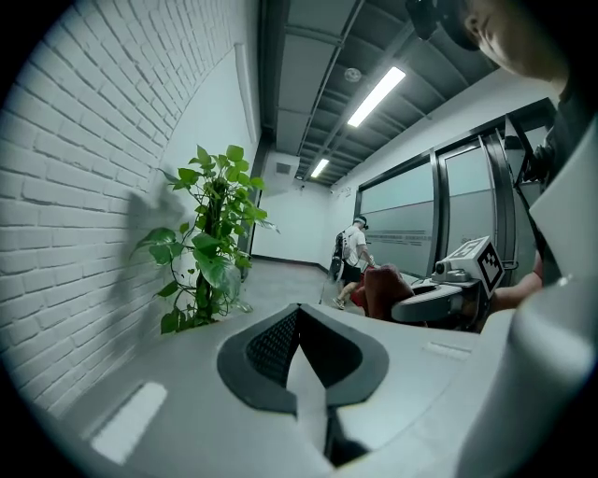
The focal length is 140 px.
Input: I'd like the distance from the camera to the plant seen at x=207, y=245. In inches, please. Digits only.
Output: 20.4
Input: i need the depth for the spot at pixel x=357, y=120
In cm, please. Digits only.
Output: 178.8
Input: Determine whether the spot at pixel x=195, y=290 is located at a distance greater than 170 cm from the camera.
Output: No.
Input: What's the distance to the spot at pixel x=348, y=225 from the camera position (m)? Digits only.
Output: 3.635
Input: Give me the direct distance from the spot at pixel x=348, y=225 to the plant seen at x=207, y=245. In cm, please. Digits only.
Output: 356.0
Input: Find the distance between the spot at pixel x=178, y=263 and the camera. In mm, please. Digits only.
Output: 874
